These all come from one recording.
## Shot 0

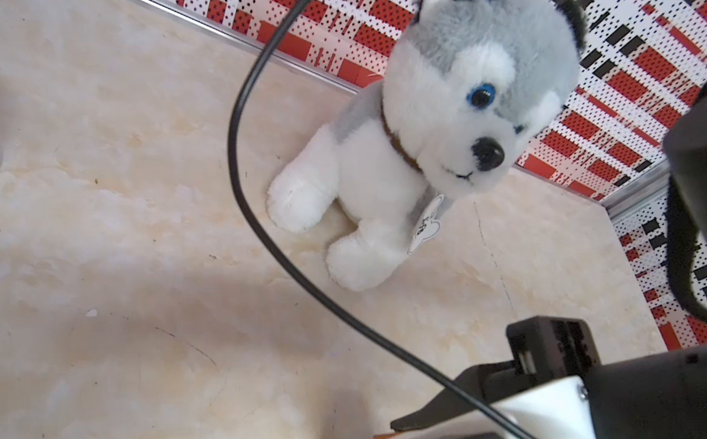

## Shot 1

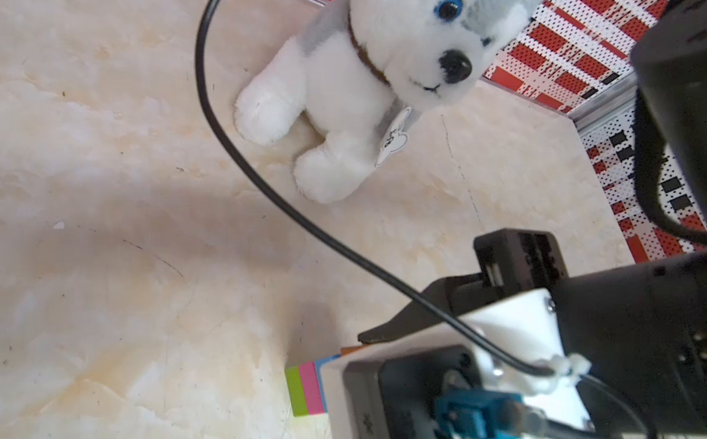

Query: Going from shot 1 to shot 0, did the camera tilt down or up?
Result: up
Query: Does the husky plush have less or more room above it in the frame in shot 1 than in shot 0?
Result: less
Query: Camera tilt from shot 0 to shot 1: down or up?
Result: down
